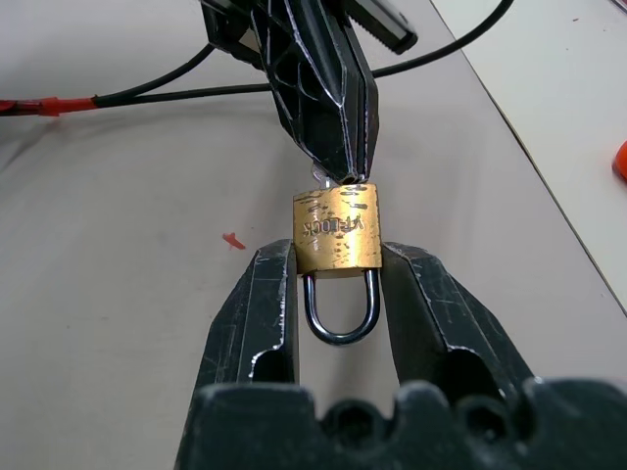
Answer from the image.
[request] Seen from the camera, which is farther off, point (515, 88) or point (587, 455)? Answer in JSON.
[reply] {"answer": "point (515, 88)"}
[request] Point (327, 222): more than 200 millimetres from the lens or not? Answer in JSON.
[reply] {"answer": false}
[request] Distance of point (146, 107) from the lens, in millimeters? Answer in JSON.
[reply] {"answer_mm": 261}
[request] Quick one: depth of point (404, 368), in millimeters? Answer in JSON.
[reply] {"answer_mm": 81}
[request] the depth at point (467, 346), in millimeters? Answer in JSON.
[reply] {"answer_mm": 64}
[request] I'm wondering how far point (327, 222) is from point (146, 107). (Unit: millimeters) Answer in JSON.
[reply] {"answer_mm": 210}
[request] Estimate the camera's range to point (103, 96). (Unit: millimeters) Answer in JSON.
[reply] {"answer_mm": 257}
